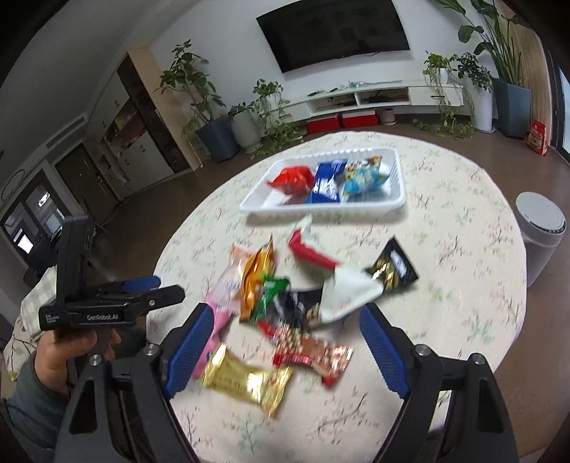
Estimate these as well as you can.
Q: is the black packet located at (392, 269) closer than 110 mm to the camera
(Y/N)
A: N
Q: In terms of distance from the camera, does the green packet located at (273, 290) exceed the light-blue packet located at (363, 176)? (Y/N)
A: N
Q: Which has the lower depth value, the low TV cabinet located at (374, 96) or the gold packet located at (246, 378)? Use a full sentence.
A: For the low TV cabinet located at (374, 96) versus the gold packet located at (246, 378), closer to the camera is the gold packet.
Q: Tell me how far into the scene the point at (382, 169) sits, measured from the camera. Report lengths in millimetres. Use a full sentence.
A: The camera sees the point at (382, 169) at a depth of 359 mm.
